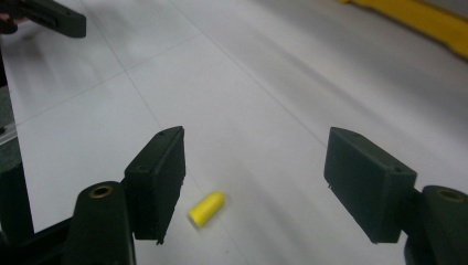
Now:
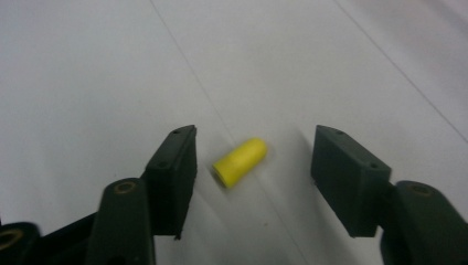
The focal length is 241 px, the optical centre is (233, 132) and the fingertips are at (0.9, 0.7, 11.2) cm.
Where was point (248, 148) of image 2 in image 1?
[211, 198]
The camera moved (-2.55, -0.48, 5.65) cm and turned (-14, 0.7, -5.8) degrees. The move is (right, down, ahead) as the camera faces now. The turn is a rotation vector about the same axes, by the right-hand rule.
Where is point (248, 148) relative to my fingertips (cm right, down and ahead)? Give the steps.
Same point in image 1: (211, 198)
Lens distortion: small
With the camera's turn undone = (211, 198) rotated by (14, -0.7, 5.8) degrees = (205, 135)
Parallax in x = 205 - 248 = -43 px
Pixels from centre = 205 - 233 = -28 px
Depth = (focal length * move right - pixels from centre * move ahead) / parallax = (241 * (-2.55) - (-28) * 5.65) / (-43) = (-614.55 - (-158.2)) / (-43) = -456.35 / (-43) = 10.6 cm
Right of the camera = (x - centre x) * depth / focal length = (248 - 233) * 10.6 / 241 = 0.7 cm
Down from the camera = (y - centre y) * depth / focal length = (148 - 132) * 10.6 / 241 = 0.7 cm
Offset = (right, down, depth) - fingertips = (0.7, 0.7, 10.6) - (0.9, 0.7, 11.2) = (-0.2, 0.0, -0.6) cm
Between the fingers? yes
